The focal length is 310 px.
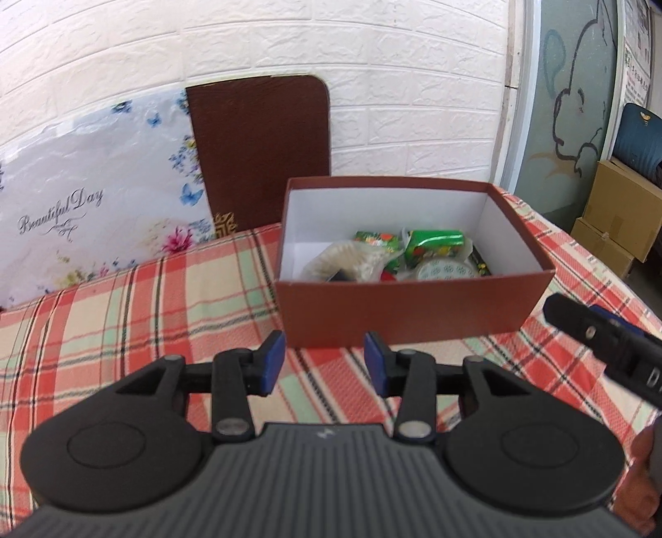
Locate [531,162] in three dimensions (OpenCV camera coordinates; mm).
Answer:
(593, -301, 692)

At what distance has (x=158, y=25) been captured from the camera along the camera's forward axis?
26.9cm

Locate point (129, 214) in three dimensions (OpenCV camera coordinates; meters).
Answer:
(-0.281, -0.078, 0.384)

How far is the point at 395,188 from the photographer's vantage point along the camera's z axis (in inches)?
14.81

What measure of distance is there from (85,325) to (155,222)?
185mm

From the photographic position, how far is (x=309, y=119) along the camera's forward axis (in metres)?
0.43

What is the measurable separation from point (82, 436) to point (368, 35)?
1.805 ft

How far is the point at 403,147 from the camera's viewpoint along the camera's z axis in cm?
54.5

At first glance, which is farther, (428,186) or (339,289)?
(428,186)

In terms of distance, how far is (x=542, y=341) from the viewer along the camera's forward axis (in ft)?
0.97

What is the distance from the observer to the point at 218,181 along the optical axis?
0.42 metres

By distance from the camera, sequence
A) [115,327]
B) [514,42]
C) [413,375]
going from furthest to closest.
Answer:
[514,42], [115,327], [413,375]

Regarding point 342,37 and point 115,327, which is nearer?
point 115,327

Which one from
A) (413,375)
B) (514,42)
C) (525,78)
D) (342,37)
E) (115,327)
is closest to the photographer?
(413,375)

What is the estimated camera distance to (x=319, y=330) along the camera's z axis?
0.29 m

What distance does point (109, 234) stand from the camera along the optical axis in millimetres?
383

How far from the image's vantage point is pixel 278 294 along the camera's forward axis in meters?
0.25

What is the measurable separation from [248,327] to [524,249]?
1.071ft

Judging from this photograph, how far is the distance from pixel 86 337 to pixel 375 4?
2.111ft

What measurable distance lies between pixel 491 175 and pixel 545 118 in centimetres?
27.1

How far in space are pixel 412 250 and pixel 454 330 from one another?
10.1 cm

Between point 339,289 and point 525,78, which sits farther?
point 525,78

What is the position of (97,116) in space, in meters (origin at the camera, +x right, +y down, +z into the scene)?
(-0.296, -0.200, 0.291)
